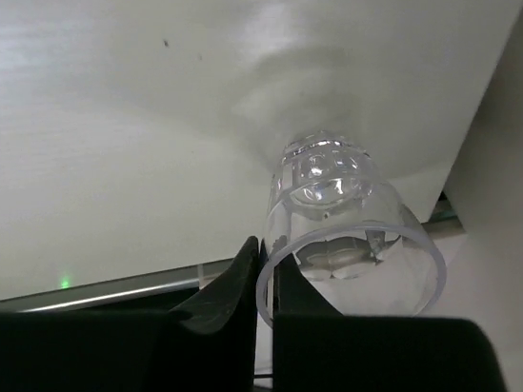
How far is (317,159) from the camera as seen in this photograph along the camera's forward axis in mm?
160

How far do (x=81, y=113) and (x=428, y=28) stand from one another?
0.463ft

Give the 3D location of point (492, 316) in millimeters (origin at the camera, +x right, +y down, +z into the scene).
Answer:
(158, 83, 244)

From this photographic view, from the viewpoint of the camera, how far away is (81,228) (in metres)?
0.202

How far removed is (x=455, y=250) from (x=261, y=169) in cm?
17.9

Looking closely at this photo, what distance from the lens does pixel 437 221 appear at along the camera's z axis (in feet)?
0.858

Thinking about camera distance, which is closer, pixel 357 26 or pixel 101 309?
pixel 357 26

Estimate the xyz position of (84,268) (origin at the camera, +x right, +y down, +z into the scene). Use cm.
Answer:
(-10.6, 4.3, 23.0)

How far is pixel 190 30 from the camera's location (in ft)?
0.434

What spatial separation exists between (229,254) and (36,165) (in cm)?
11.9

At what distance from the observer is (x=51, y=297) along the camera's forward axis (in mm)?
247

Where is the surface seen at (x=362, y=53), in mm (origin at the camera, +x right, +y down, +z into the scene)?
(41, -57, 148)

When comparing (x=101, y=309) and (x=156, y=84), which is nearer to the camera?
(x=156, y=84)

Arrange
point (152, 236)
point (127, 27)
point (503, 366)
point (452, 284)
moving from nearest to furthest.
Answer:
point (127, 27) < point (152, 236) < point (503, 366) < point (452, 284)

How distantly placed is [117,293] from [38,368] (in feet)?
0.776

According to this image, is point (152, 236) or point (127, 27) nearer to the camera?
point (127, 27)

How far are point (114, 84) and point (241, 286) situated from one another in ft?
0.313

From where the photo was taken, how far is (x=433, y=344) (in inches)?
1.22

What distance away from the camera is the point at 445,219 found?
26.1 centimetres

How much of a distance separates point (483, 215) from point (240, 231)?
0.158 meters

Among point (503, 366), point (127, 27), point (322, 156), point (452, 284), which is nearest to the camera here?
point (127, 27)

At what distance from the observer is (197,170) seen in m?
0.183

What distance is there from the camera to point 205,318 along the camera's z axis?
0.240 feet
